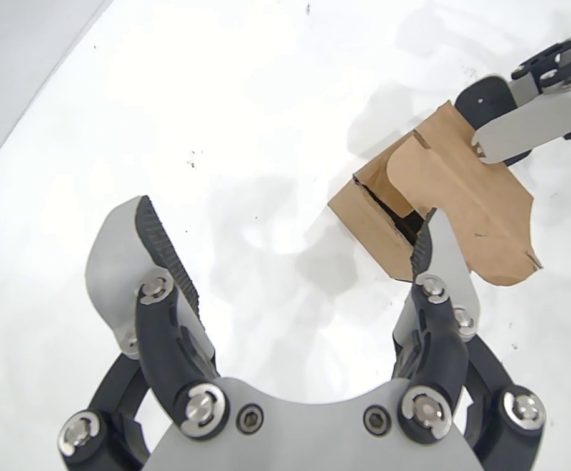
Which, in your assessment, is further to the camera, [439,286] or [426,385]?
[439,286]

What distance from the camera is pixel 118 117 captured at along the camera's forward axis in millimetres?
239

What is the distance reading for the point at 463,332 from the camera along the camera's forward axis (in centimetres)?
7.9

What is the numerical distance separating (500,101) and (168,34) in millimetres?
263

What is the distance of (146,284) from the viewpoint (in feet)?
0.265

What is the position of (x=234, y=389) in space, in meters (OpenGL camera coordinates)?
(-0.011, -0.033, -0.067)

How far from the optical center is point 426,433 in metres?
0.056

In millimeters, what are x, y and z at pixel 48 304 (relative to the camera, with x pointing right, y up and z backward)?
(-169, -49, -223)

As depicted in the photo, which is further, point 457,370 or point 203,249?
point 203,249

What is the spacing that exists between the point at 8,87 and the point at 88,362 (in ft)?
3.799

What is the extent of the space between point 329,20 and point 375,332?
27.6 centimetres

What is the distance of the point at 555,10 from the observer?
10.56 inches

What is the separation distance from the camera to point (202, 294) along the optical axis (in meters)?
0.229

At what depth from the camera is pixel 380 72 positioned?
0.829 feet

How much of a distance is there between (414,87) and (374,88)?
40 mm

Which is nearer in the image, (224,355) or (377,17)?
(224,355)

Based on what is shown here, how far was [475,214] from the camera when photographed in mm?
127

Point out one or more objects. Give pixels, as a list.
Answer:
- carton [486,200]
